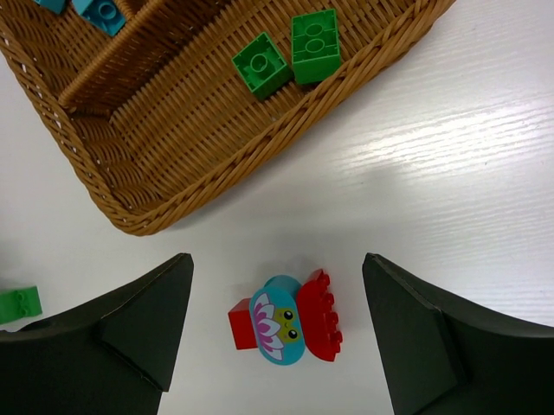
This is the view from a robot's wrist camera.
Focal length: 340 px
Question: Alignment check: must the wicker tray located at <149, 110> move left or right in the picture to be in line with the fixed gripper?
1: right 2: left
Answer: 1

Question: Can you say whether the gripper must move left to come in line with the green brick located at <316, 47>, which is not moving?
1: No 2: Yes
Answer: 1

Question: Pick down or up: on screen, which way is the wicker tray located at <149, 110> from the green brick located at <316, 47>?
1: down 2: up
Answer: 1

